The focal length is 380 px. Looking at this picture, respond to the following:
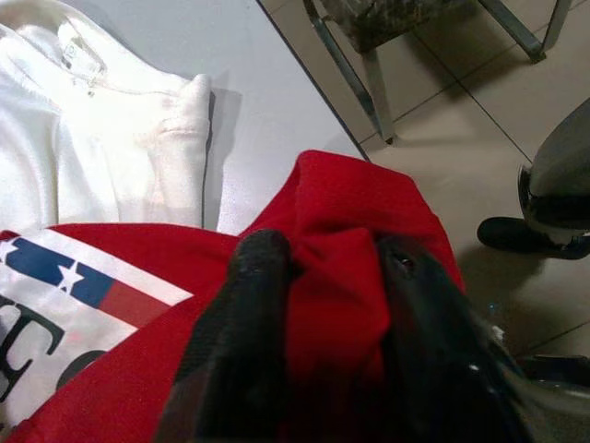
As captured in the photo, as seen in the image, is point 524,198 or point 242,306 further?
point 524,198

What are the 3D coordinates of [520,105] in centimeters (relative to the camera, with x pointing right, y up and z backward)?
(49.2, 26.0, -82.3)

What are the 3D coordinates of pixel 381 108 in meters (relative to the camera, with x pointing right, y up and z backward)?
(0.170, 0.234, -0.766)

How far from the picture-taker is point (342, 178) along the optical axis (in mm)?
96

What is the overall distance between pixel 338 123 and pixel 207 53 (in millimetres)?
82

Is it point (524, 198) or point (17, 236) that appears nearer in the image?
point (17, 236)

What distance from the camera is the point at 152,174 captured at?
173mm

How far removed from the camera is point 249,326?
6.3 centimetres

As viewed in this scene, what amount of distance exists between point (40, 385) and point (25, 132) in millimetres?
125

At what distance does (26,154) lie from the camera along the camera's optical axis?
7.28 inches

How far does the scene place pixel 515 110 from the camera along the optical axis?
82.4cm

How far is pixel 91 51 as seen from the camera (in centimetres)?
20.6

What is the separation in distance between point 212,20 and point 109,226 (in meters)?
0.12

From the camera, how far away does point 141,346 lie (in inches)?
4.29

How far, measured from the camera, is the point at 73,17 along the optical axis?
0.22m

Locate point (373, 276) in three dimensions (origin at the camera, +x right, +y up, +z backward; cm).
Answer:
(1.7, -1.2, -8.6)

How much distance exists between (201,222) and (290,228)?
0.214 ft

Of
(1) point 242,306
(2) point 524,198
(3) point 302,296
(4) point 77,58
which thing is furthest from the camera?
(2) point 524,198

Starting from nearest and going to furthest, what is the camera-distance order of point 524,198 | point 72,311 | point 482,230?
point 72,311
point 524,198
point 482,230

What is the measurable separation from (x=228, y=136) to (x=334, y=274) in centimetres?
10.7

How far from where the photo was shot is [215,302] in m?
0.07

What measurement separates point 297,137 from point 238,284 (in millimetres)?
104

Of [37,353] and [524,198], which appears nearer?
[37,353]
